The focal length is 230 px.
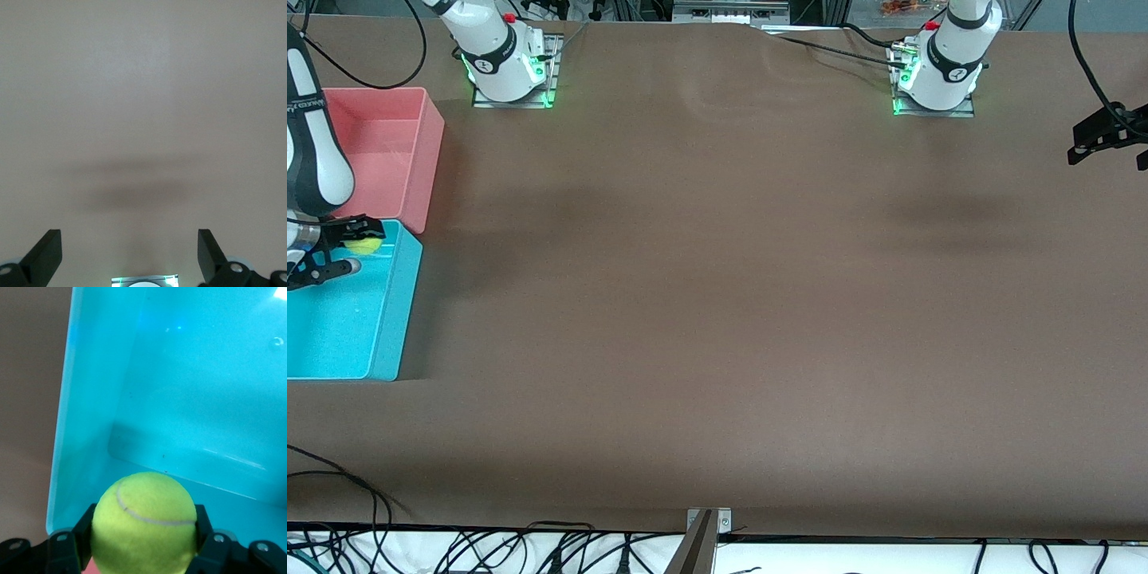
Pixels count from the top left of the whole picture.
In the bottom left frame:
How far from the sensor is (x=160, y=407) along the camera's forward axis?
0.221 m

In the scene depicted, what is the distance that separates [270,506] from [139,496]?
197mm

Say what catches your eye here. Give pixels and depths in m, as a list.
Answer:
- tennis ball (144,521): 0.114 m

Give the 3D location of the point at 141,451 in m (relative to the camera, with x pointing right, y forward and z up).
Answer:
(-0.001, 0.246, -0.022)

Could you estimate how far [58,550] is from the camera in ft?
0.352

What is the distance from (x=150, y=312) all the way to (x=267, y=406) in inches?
5.25

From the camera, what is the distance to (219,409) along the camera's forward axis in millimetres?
214

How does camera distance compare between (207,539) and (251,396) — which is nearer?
(207,539)

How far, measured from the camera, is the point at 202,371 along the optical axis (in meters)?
0.201

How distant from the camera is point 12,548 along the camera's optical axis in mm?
108

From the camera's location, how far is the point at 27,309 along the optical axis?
0.200m

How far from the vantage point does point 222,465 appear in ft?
0.787

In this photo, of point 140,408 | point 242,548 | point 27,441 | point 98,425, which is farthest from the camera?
point 27,441

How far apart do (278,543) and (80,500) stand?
0.186 m

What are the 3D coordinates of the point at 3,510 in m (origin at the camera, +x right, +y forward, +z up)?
(-0.179, 0.310, -0.102)

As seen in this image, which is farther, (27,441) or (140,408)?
(27,441)

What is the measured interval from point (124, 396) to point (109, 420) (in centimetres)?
2.7

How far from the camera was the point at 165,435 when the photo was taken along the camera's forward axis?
23.4cm
